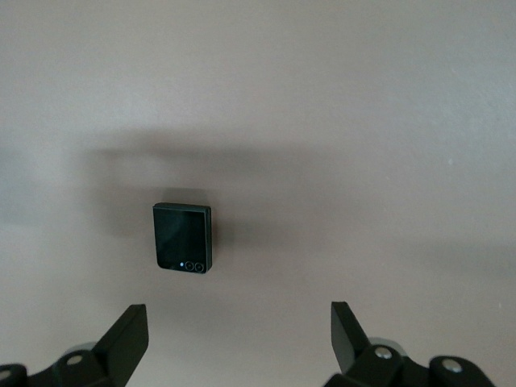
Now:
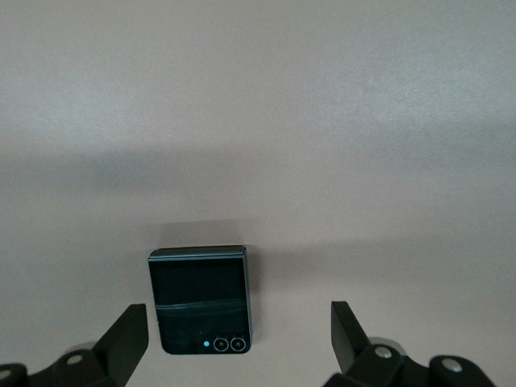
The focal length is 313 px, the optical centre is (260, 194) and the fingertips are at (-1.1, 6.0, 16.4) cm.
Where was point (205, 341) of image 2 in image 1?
[181, 262]
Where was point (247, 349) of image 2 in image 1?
[204, 271]
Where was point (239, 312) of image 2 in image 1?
[201, 247]
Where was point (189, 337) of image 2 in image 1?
[172, 258]
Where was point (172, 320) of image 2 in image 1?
[163, 245]
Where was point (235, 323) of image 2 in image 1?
[198, 253]
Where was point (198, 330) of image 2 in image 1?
[178, 254]
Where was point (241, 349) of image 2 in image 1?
[200, 271]
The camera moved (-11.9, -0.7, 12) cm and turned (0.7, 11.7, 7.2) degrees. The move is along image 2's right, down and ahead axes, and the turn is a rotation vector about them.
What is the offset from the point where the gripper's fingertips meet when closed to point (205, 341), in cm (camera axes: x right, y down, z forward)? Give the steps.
Same point in image 1: (181, 262)
Lens distortion: small
Corrected for the turn = (181, 262) rotated by (-0.7, -11.7, -7.2) degrees = (119, 286)
Parallax in x = 119 − 205 = -86 px
Pixels from centre = 119 − 260 = -141 px
Depth = (focal length × move right − pixels from centre × move ahead) ÷ parallax = (313 × (-11.9) − (-141) × 12) ÷ (-86) = (-3724.7 − (-1692)) ÷ (-86) = -2032.7 ÷ (-86) = 23.6 cm
Right of the camera = (x − centre x) × depth ÷ focal length = (205 − 260) × 23.6 ÷ 313 = -4.1 cm
Down from the camera = (y − centre y) × depth ÷ focal length = (341 − 194) × 23.6 ÷ 313 = 11.1 cm
From the fingertips = (right, down, depth) − fingertips = (-4.1, 11.1, 23.6) − (-1.1, 6.0, 16.4) = (-3.0, 5.1, 7.2) cm
Would closing now pinch that exact spot? no
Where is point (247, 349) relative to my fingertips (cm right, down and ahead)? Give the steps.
Same point in image 1: (204, 271)
Lens distortion: small
Corrected for the turn = (204, 271) rotated by (-0.7, -11.7, -7.2) degrees = (146, 291)
Parallax in x = 146 − 247 = -101 px
Pixels from centre = 146 − 260 = -114 px
Depth = (focal length × move right − pixels from centre × move ahead) ÷ parallax = (313 × (-11.9) − (-114) × 12) ÷ (-101) = (-3724.7 − (-1368)) ÷ (-101) = -2356.7 ÷ (-101) = 23.3 cm
Right of the camera = (x − centre x) × depth ÷ focal length = (247 − 260) × 23.3 ÷ 313 = -1.0 cm
Down from the camera = (y − centre y) × depth ÷ focal length = (349 − 194) × 23.3 ÷ 313 = 11.5 cm
From the fingertips = (right, down, depth) − fingertips = (-1.0, 11.5, 23.3) − (-1.1, 6.0, 16.4) = (0.1, 5.5, 6.9) cm
Would closing now pinch that exact spot? no
